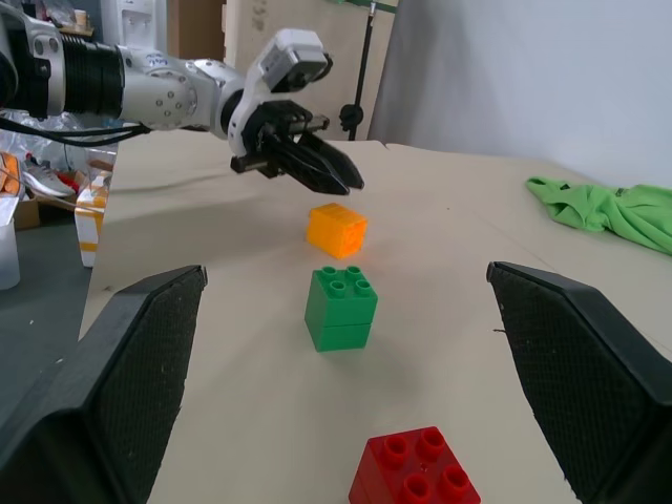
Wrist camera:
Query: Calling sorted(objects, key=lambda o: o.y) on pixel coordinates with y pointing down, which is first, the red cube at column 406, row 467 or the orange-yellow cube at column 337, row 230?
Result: the orange-yellow cube
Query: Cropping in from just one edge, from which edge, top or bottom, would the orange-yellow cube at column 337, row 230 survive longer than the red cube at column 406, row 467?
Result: bottom
